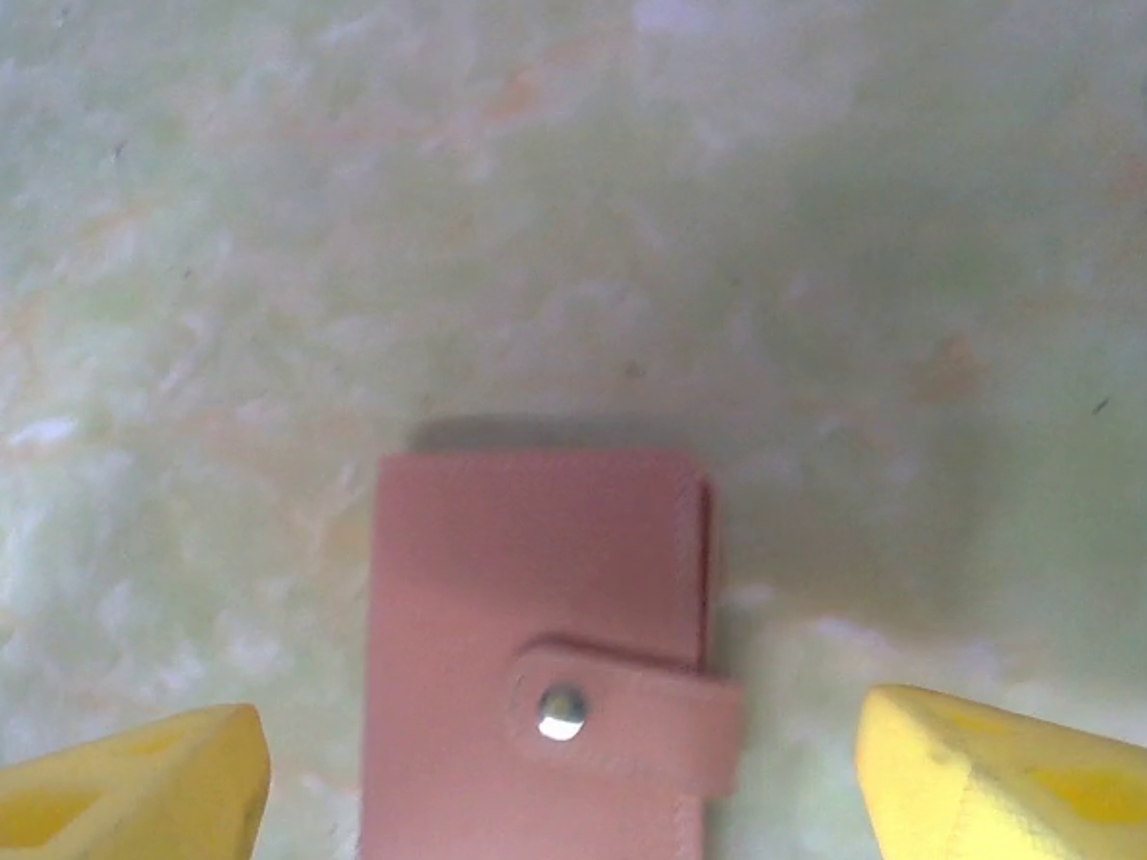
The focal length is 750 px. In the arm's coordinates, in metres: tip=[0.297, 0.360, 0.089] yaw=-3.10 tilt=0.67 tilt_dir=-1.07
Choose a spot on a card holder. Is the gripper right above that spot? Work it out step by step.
Card holder: at (536, 677)
Spot straight below the gripper: (655, 666)
Offset right in the image ≈ -0.024 m
Offset up in the image ≈ -0.002 m
Image right, in the arm's axes = (cos(yaw), sin(yaw)) = (cos(-3.10), sin(-3.10)) = (-0.999, -0.042)
Image up, in the arm's axes = (-sin(yaw), cos(yaw)) = (0.042, -0.999)
Move = offset right × image right + offset up × image up = -0.024 × (-0.999, -0.042) + (-0.002) × (0.042, -0.999) = (0.024, 0.003) m
New position = tip + move = (0.297, 0.360) + (0.024, 0.003) = (0.321, 0.363) m
Distance to move = √(0.024² + 0.003²) = 0.024 m
Lined up (within 0.02 m)? 0.024 ≥ 0.02, so no
